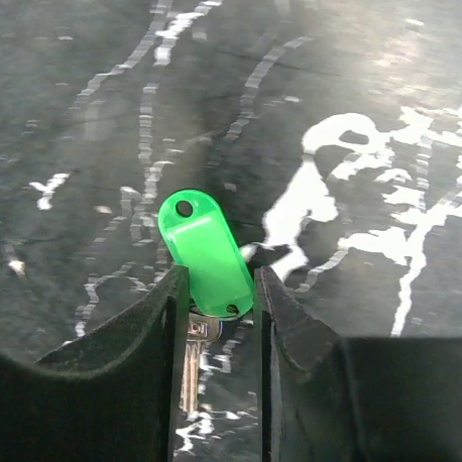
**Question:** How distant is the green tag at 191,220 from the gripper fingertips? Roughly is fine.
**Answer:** about 2 cm

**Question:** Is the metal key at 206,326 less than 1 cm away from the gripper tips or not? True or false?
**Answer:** false

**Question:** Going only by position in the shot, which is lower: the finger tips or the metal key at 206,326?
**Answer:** the metal key at 206,326

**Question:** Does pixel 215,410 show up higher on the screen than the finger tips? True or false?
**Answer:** false

